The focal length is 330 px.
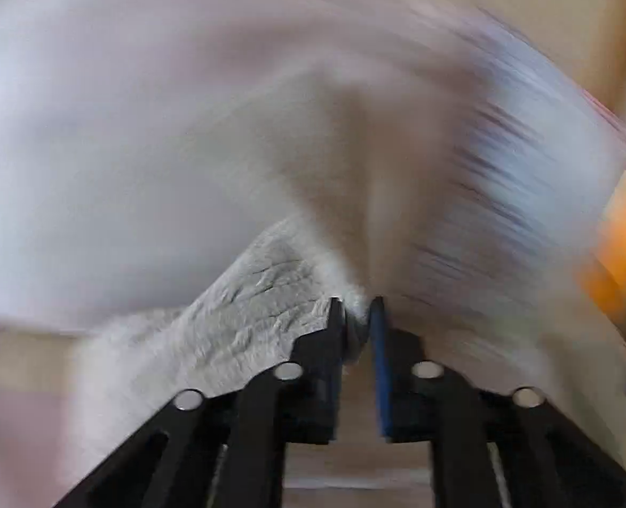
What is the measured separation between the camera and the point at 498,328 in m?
0.381

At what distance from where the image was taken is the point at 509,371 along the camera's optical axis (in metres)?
0.332

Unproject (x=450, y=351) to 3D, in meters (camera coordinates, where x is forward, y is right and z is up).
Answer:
(0.336, 0.152, -0.112)

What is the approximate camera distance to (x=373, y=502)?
0.203 meters

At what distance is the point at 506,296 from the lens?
1.315 feet

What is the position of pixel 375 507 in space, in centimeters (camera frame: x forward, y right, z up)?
(20.0, 4.1, -20.2)

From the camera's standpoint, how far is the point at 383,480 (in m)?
0.219

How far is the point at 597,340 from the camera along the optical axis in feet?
1.279

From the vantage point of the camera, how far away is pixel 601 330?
40.1cm

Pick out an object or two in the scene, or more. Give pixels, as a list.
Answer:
- sweater (252, 307)

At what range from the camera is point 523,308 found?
16.01 inches
